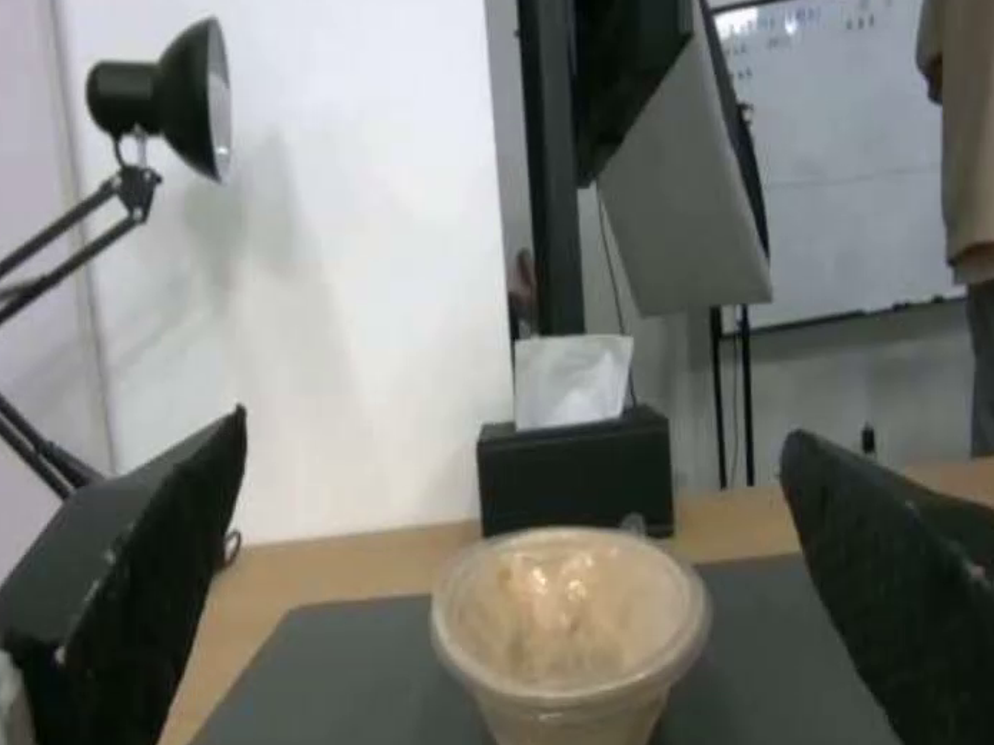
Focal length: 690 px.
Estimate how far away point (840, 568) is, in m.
0.110
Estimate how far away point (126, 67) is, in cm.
71.4
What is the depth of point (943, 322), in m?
2.757
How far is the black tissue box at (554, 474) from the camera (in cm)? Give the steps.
Physical span ≈ 19.8 cm
Edges: (480, 477), (672, 471)
Span in the image = √((672 − 480)² + (477 − 471)²) = 192 px
Depth = focal length × physical span ÷ span in the image = 690 × 19.8 ÷ 192 = 71.2 cm
